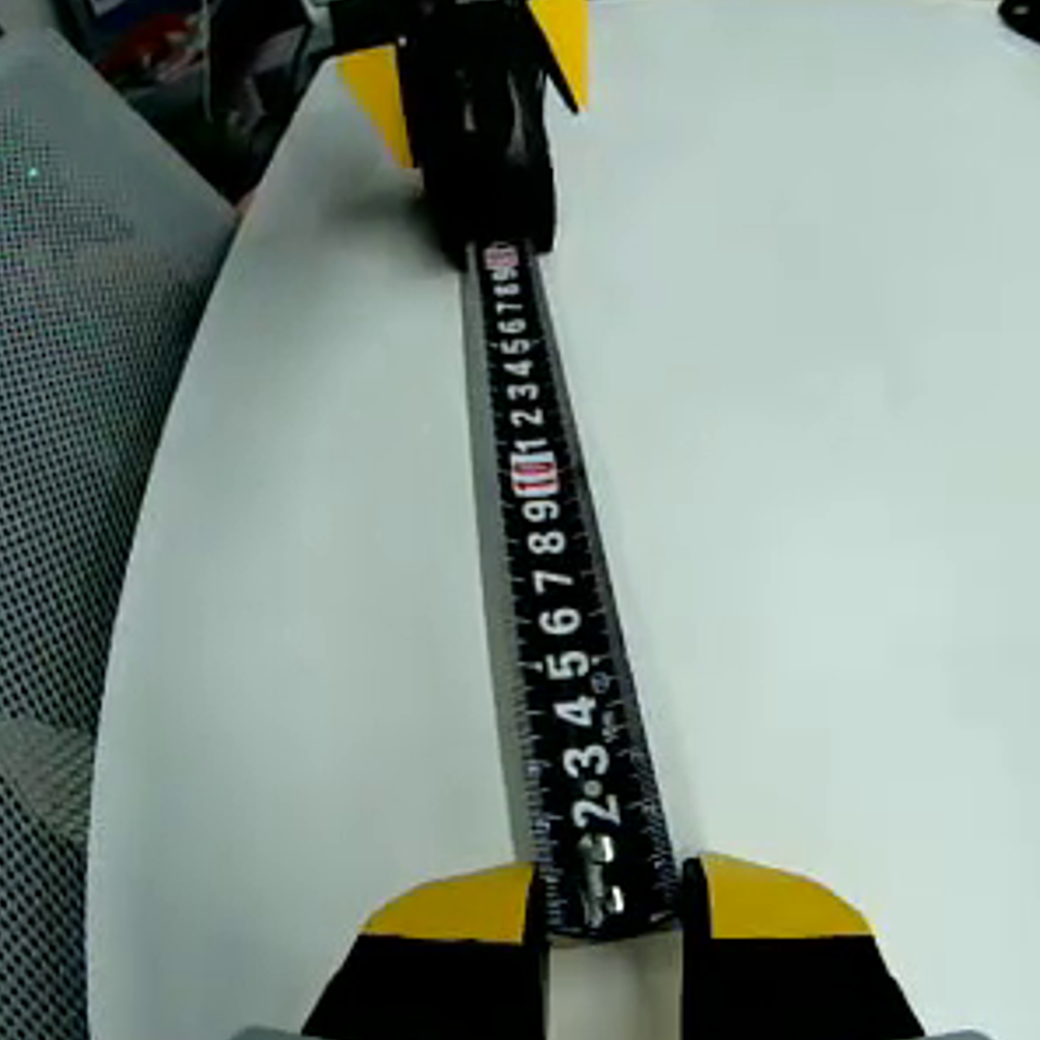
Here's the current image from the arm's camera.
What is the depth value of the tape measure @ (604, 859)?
11.3 cm

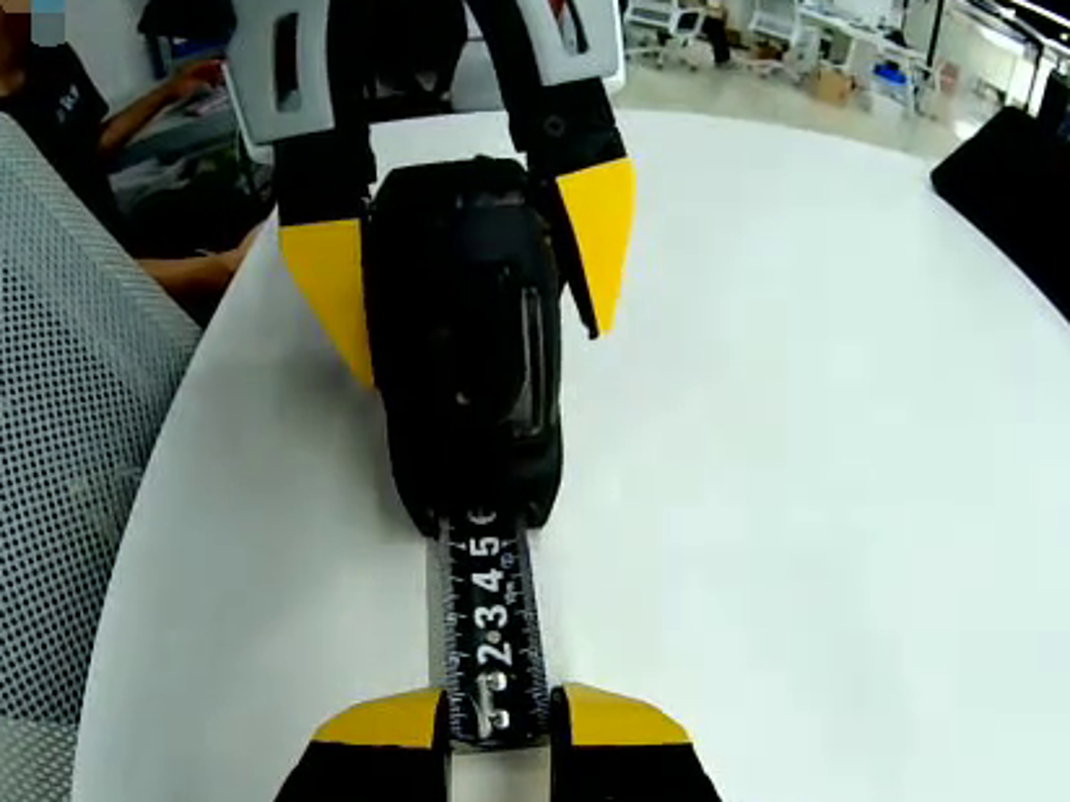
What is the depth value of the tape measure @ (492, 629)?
12.5 cm

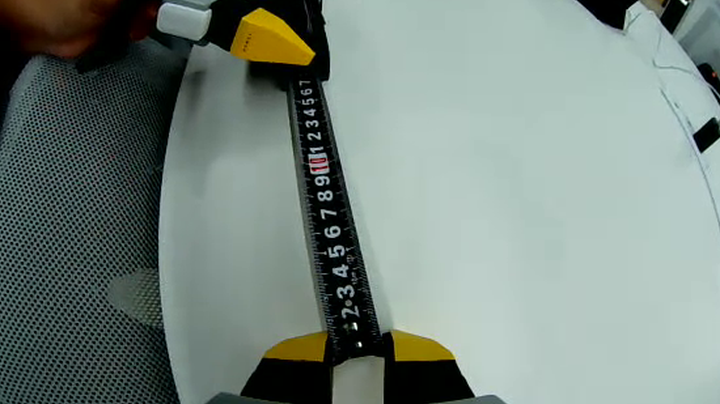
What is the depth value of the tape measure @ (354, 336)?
10.4 cm

